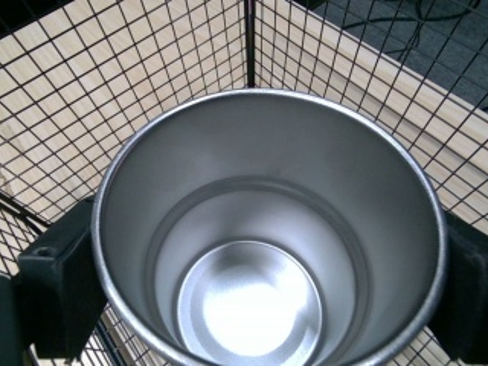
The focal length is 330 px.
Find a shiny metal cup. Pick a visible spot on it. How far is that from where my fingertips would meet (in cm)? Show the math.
Where the fingertips would meet: pixel (245, 208), depth ≈ 11.2 cm
Shiny metal cup: pixel (267, 229), depth ≈ 11.7 cm
Forward = object depth - fingertip depth = 11.7 - 11.2 = 0.5 cm
Right of the fingertips ≈ 0.8 cm
Down from the fingertips ≈ 0.8 cm
Total distance = √(forward² + right² + down²) = √(0.5² + 0.8² + 0.8²) = 1.2 cm
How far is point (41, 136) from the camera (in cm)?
29.8
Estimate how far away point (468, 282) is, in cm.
6.0
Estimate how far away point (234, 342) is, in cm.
10.8
